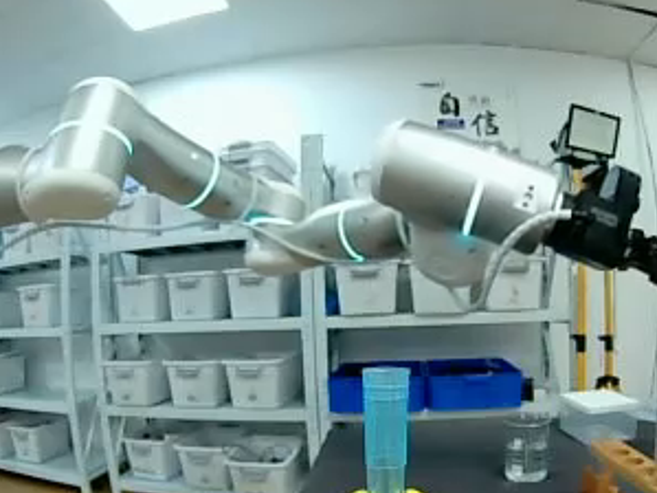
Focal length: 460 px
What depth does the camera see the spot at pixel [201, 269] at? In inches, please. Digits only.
103.7
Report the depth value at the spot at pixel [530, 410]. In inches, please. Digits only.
70.4
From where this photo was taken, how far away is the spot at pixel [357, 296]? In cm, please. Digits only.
198.9
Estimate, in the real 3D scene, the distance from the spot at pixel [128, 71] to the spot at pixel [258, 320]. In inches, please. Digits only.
82.4
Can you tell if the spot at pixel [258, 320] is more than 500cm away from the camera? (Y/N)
N.
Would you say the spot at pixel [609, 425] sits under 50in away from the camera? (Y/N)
Y.
